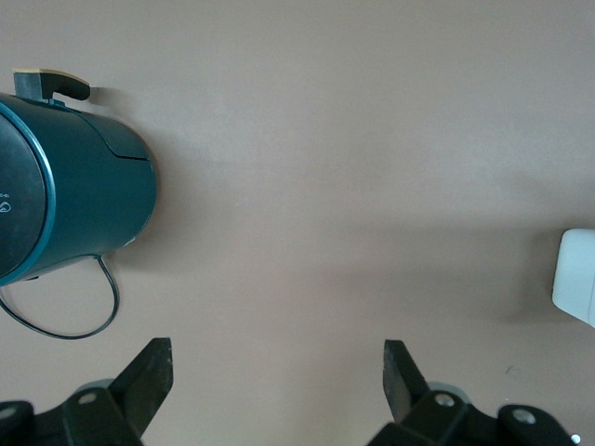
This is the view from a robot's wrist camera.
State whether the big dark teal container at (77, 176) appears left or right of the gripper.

Left

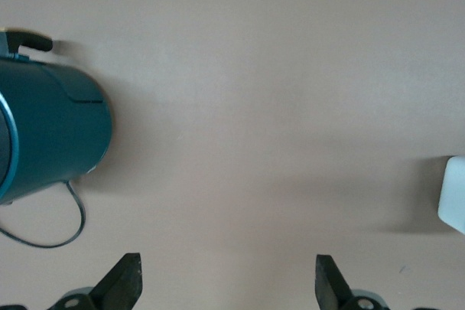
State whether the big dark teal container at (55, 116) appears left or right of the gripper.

Left

